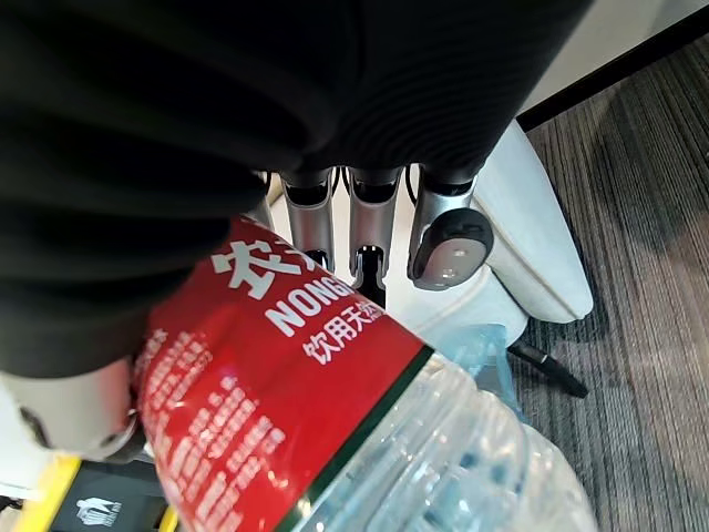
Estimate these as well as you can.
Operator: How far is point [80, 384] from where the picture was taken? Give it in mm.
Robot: Approx. 62mm
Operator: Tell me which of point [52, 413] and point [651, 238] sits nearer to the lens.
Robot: Point [52, 413]
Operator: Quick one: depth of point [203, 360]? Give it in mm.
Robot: Approx. 70mm
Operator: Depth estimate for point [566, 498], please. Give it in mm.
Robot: Approx. 72mm
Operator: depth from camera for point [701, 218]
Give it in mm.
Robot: Approx. 463mm
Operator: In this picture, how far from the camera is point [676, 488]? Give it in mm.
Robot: Approx. 362mm
